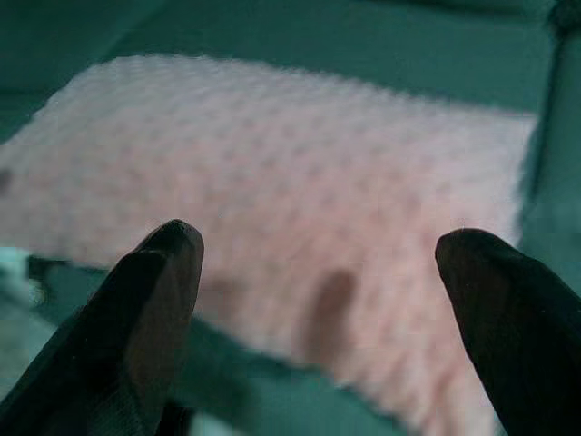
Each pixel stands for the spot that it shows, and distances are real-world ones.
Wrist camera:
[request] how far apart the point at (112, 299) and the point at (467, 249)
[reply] 77 mm.
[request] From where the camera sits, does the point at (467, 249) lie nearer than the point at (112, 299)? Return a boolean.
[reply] False
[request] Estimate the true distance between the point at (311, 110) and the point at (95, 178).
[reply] 145 mm.
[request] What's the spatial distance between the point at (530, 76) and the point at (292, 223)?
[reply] 370 mm.
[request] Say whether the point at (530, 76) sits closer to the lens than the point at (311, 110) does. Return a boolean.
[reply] False
